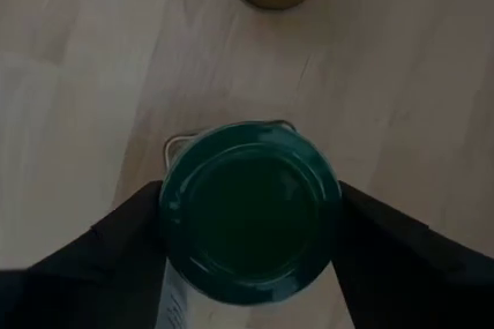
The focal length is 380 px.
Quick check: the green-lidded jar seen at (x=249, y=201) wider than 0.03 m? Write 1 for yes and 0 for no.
1
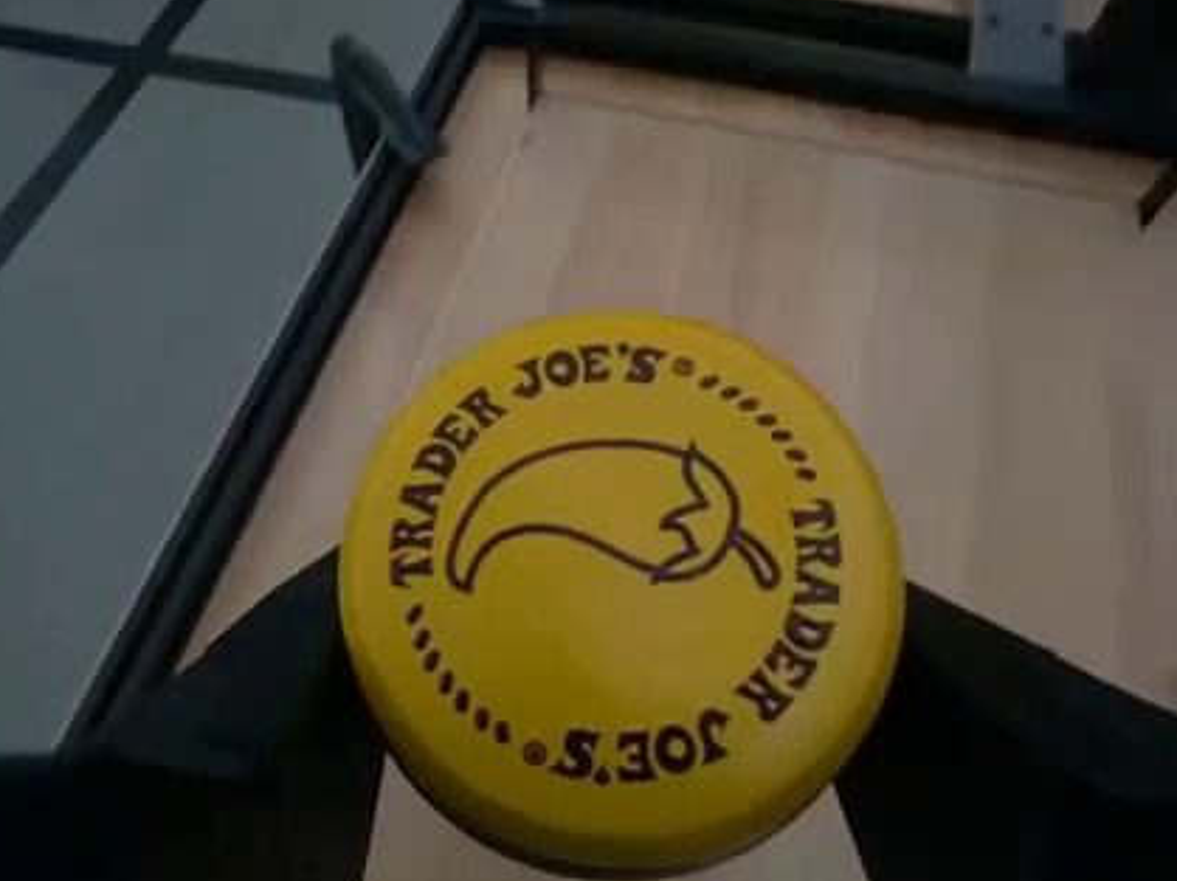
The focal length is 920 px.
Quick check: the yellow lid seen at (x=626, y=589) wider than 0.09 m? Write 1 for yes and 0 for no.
0
